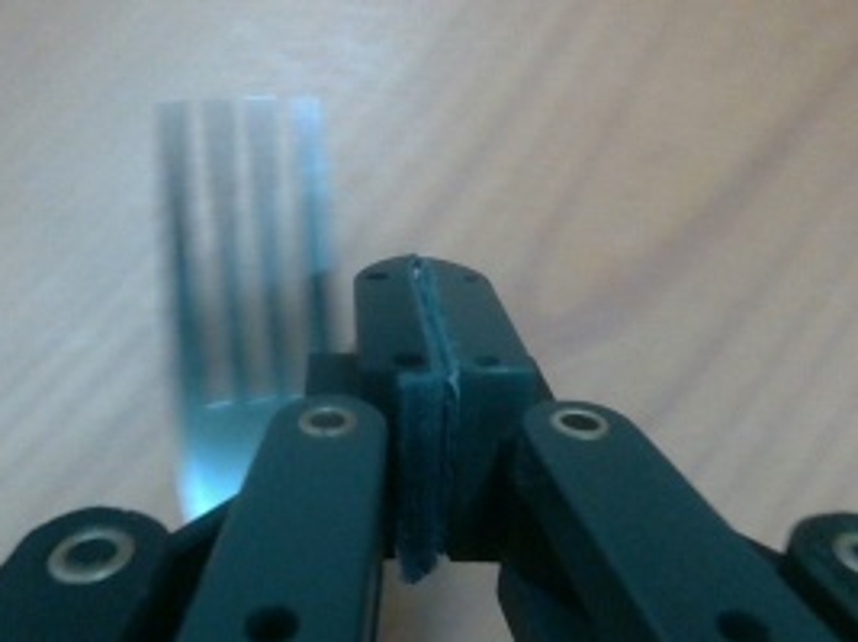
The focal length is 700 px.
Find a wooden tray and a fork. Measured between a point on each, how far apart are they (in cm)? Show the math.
Wooden tray: at (727, 210), depth ≈ 12.5 cm
Fork: at (239, 268), depth ≈ 10.7 cm
Difference in the image plane ≈ 8.5 cm
Depth difference = 12.5 - 10.7 = 1.8 cm
Total distance = sqrt(difference in the image plane^2 + depth difference^2) = sqrt(8.5^2 + 1.8^2) = 8.7 cm
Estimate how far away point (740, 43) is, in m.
0.131
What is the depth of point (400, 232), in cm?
11.2
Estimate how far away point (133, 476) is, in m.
0.099
